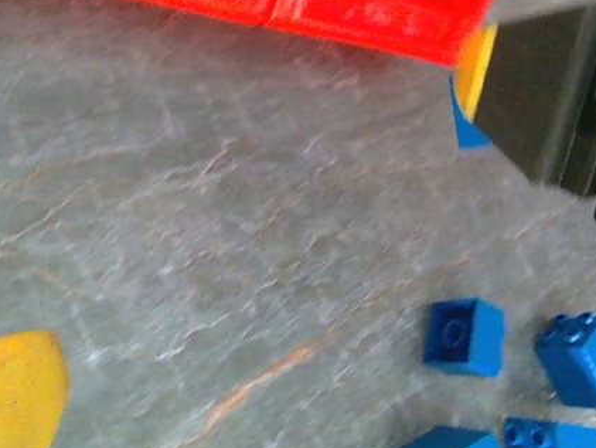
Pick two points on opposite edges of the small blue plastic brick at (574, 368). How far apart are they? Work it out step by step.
True size ≈ 4.8 cm
Opposite edges: (574, 405), (576, 316)
Size in pixels = √((576 − 574)² + (405 − 316)²) = 89 px
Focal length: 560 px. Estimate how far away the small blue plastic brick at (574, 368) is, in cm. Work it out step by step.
Depth = focal length × true size ÷ size in pixels = 560 × 4.8 ÷ 89 = 30.2 cm
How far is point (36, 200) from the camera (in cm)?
20.1
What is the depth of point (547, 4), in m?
0.440
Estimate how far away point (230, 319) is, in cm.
22.7
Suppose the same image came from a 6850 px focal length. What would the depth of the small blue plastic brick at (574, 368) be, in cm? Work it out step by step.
Depth = focal length × true size ÷ size in pixels = 6850 × 4.8 ÷ 89 = 369.4 cm
